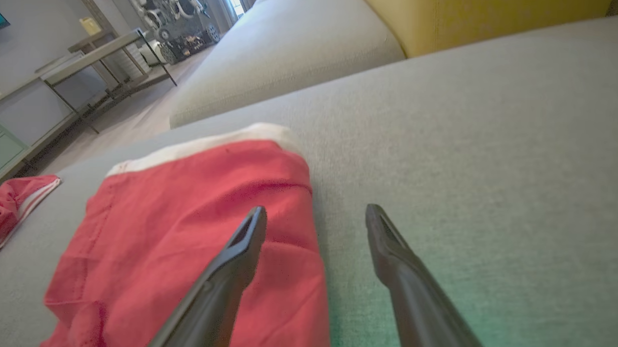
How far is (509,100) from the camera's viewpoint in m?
0.190

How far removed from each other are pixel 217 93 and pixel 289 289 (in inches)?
21.29

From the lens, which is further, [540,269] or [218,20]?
[218,20]

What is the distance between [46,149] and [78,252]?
2.801m

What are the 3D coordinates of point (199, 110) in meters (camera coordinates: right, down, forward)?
(-0.243, -0.140, 0.561)

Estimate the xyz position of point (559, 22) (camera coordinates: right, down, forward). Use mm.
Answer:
(404, -245, 385)

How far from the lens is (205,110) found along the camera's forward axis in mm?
557

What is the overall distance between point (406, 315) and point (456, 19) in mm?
486

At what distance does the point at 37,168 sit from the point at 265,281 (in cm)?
267.5

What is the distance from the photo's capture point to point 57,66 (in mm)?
1971

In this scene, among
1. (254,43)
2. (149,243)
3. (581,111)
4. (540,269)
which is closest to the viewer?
(540,269)

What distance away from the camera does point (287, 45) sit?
57.4cm

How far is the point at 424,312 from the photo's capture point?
60 millimetres

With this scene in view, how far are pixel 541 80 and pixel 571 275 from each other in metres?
0.177

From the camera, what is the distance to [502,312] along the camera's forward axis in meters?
0.099

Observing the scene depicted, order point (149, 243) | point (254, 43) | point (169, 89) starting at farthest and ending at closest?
point (169, 89), point (254, 43), point (149, 243)

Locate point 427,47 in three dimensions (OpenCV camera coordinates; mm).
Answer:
(213, -226, 453)

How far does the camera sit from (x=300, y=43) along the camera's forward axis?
55.9cm

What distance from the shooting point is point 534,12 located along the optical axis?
1.240 feet

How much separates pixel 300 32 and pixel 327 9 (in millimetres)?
179

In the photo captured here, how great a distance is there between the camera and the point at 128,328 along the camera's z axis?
0.355ft

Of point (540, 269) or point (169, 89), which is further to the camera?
point (169, 89)

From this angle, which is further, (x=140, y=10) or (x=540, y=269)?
(x=140, y=10)
